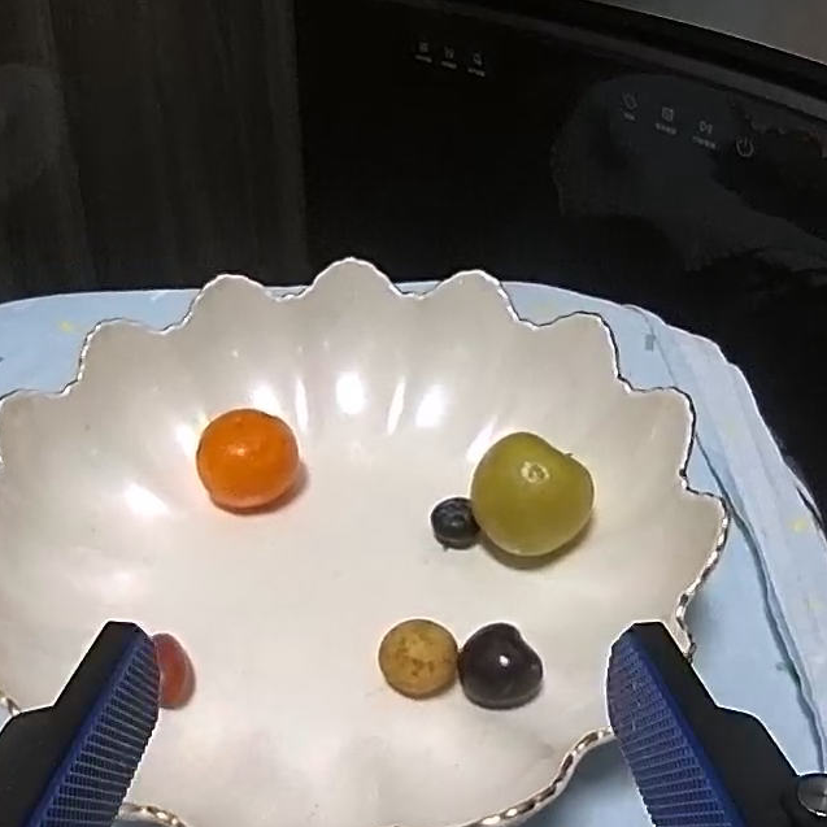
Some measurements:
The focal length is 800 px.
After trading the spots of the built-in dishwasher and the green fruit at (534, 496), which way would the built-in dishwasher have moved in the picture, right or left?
Left.
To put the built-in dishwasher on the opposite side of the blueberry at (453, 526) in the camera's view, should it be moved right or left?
Left.
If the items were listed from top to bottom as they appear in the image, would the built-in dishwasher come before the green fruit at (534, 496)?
Yes.
